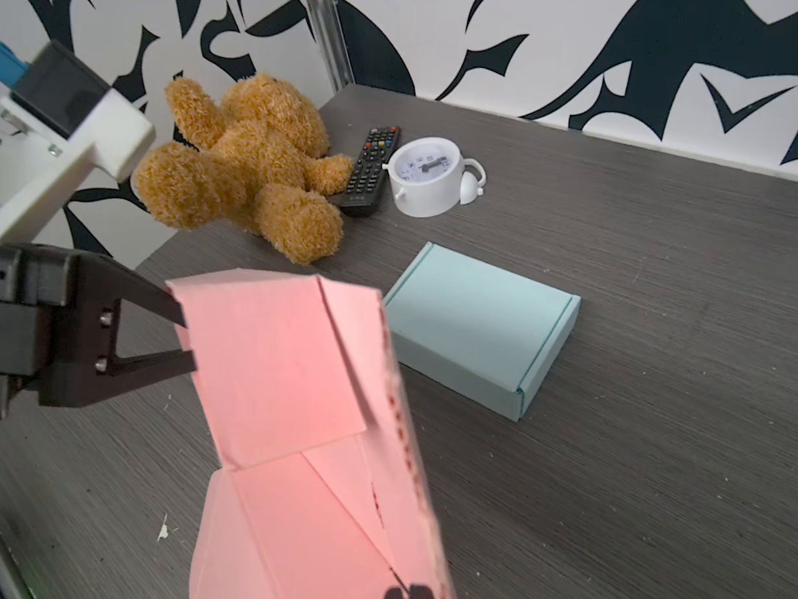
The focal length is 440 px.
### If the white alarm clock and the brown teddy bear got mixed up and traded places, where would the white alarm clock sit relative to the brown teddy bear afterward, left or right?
left

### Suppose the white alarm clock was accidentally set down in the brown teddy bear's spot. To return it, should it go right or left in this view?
right

